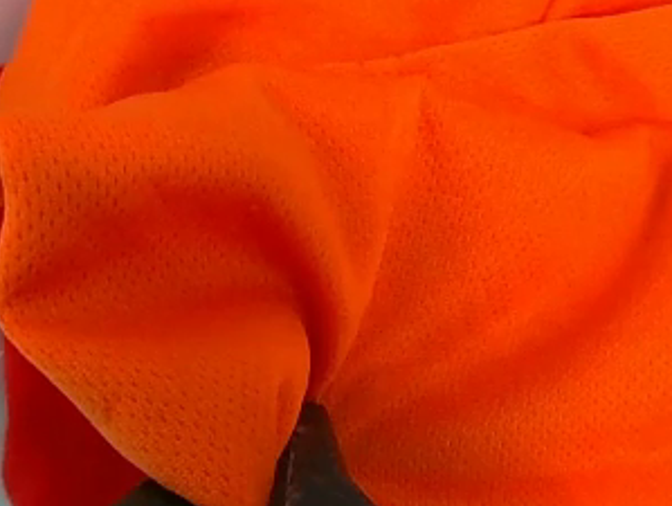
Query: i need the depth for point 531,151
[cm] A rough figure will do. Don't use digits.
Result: seventeen centimetres
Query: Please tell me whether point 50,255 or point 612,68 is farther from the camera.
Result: point 612,68
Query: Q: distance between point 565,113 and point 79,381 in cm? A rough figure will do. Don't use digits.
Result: twelve centimetres
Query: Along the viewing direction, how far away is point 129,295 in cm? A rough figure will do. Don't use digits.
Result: eleven centimetres
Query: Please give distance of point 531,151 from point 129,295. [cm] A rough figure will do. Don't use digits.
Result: nine centimetres
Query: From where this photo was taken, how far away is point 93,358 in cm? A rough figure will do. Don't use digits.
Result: ten centimetres
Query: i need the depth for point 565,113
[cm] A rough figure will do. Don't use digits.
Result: nineteen centimetres
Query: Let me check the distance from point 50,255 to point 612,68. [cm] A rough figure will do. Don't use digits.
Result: thirteen centimetres
